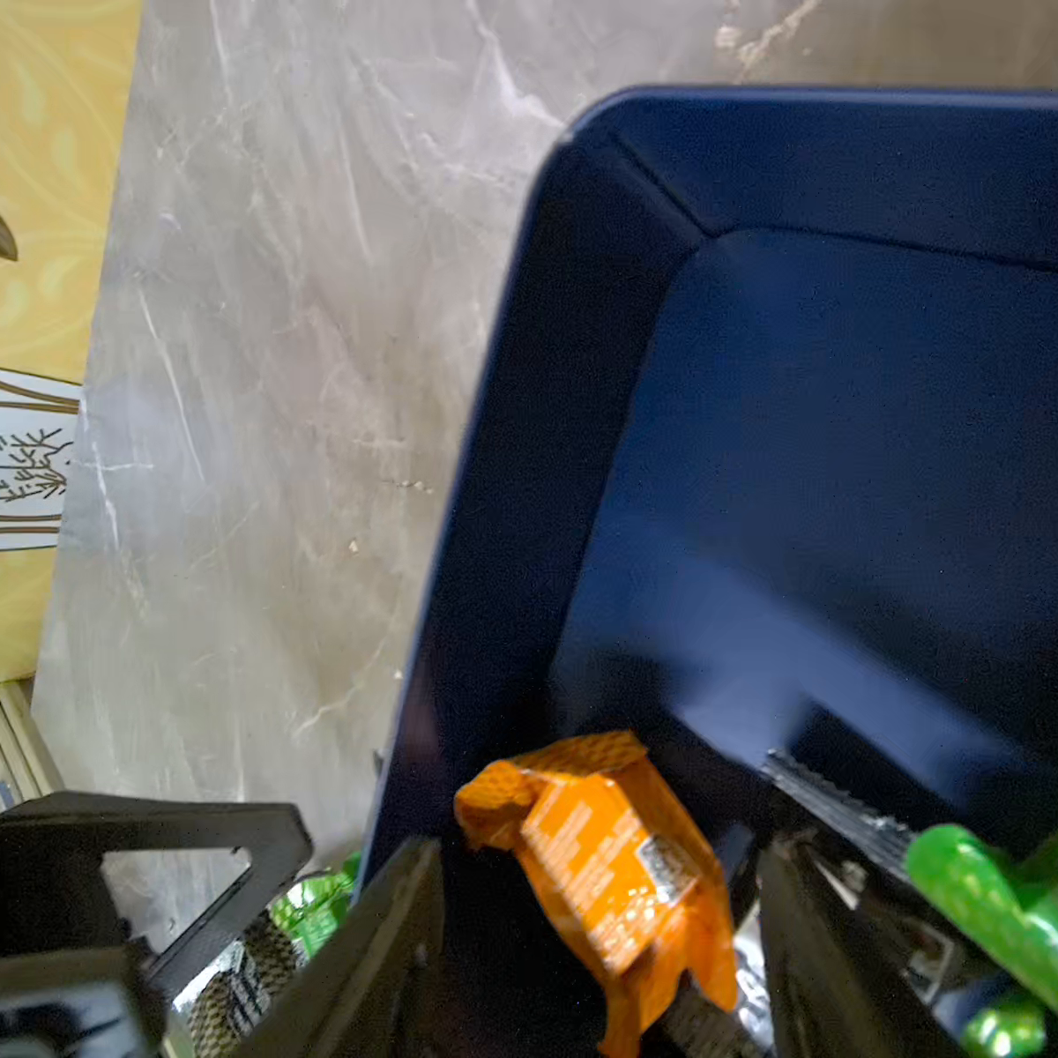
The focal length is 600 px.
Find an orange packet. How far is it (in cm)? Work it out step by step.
Pixel: (575, 806)
Edges: (553, 923), (699, 831)
Span in pixels = √((699 - 553)² + (923 - 831)²) = 173 px
Physical span ≈ 4.3 cm
Depth = focal length · physical span / span in pixels = 600 · 4.3 / 173 = 14.9 cm
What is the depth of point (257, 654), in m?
0.272
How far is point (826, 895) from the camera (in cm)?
7.9
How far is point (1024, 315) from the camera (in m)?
0.117
